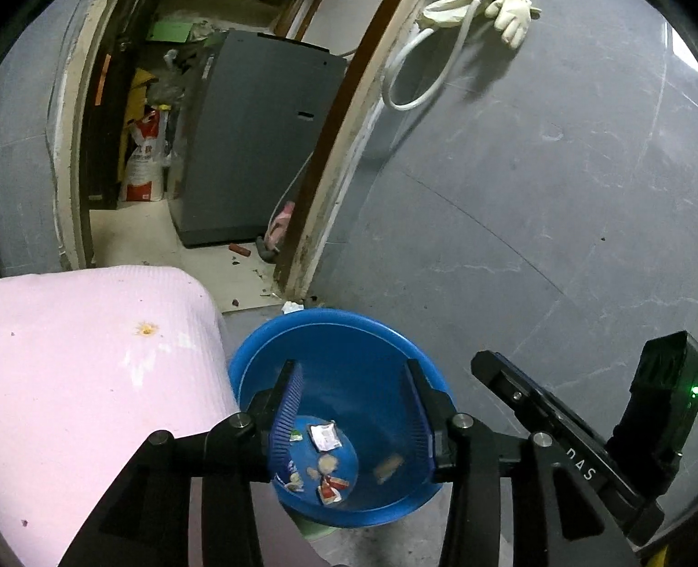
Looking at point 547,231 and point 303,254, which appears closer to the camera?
point 547,231

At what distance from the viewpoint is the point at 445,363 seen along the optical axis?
0.677 m

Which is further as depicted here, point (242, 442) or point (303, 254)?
point (303, 254)

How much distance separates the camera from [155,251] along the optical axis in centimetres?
92.1

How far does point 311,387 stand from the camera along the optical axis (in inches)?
17.66

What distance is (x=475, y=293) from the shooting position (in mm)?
602

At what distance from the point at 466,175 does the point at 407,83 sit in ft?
1.023

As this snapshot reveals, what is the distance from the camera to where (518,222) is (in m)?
0.508

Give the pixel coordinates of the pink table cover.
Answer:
(96, 353)

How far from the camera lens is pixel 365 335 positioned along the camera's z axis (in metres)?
0.385

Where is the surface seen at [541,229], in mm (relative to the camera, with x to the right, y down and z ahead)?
(392, -114, 469)

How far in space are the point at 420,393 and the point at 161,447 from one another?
88mm

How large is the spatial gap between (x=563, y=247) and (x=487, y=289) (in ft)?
0.663

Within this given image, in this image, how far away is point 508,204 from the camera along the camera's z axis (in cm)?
51.8

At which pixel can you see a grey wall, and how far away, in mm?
(553, 193), 436 mm

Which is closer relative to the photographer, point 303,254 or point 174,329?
point 174,329

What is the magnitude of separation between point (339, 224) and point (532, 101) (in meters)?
0.660

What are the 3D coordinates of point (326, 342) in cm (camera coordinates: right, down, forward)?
(-3.1, 8.2, 38.5)

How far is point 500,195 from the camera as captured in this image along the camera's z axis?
53.1cm

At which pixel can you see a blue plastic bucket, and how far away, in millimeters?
(393, 353), 380 millimeters
